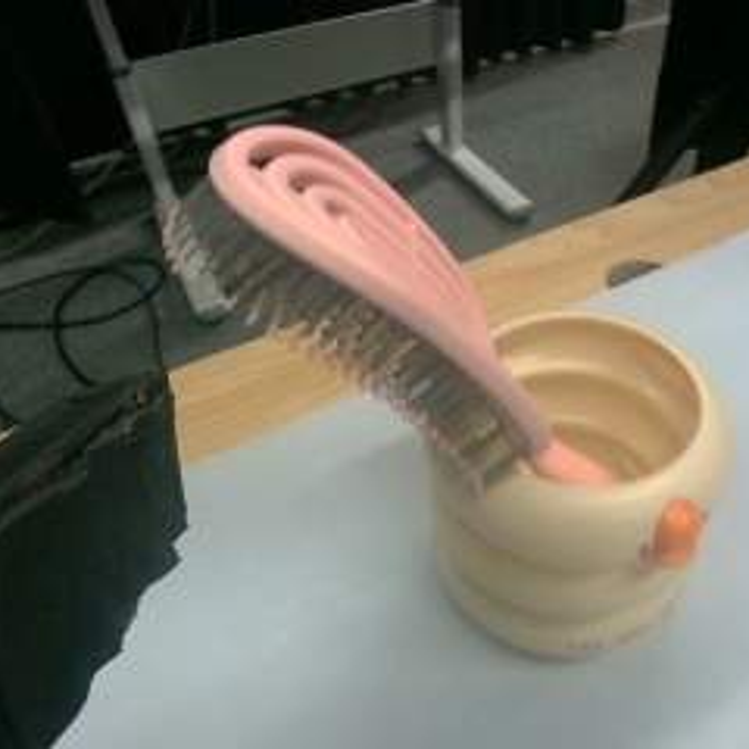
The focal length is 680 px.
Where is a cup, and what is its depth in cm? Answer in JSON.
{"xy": [566, 557], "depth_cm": 20.2}
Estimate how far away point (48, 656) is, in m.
0.064
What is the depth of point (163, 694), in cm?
25.3
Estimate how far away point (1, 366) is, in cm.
131.9
